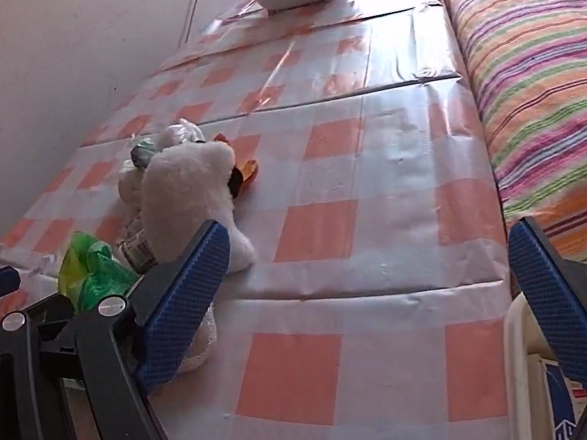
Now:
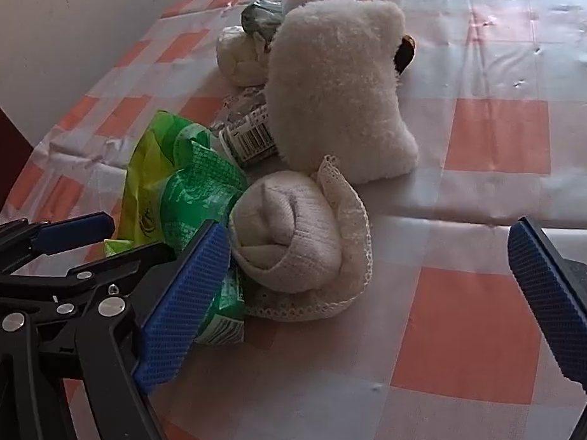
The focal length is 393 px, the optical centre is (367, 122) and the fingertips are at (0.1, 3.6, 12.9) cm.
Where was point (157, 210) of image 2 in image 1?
[76, 301]
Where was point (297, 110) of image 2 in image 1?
[160, 229]
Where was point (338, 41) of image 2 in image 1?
[181, 178]
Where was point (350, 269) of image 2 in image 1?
[201, 336]
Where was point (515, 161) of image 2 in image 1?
[325, 250]
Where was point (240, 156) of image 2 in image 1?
[135, 263]
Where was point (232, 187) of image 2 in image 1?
[126, 284]
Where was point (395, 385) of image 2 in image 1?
[238, 414]
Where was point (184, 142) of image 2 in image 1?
[93, 253]
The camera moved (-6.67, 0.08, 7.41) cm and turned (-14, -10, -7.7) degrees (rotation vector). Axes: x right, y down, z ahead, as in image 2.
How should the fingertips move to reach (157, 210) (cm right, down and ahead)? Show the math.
In image 1: (76, 301)
Lens distortion: too large to triangulate
Depth: about 17.3 cm
Right of the camera: about -10.5 cm
Down from the camera: about 4.4 cm
From the fingertips = (right, down, depth) - fingertips = (-10.5, 4.4, 17.3) - (0.1, 3.6, 12.9) = (-10.6, 0.8, 4.4) cm
Between the fingers? no
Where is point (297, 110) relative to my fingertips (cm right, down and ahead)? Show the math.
In image 1: (160, 229)
Lens distortion: too large to triangulate
Depth: about 18.5 cm
Right of the camera = (x - centre x) * depth / focal length = (297 - 367) * 18.5 / 393 = -3.3 cm
Down from the camera = (y - centre y) * depth / focal length = (110 - 122) * 18.5 / 393 = -0.6 cm
From the fingertips = (right, down, depth) - fingertips = (-3.3, -0.6, 18.5) - (0.1, 3.6, 12.9) = (-3.4, -4.2, 5.6) cm
Between the fingers? no
